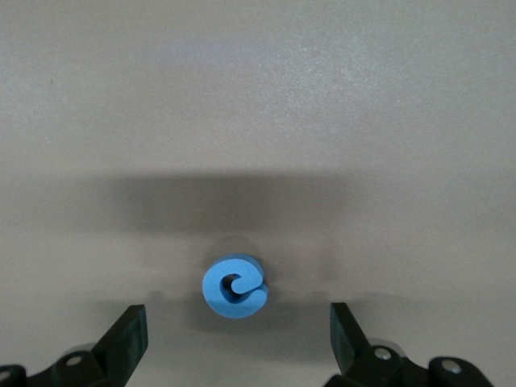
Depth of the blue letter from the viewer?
Roughly 0.156m from the viewpoint.
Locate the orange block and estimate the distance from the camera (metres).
No orange block in view, so I can't say.
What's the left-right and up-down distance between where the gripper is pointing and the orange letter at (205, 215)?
No orange letter in view, so I can't say.
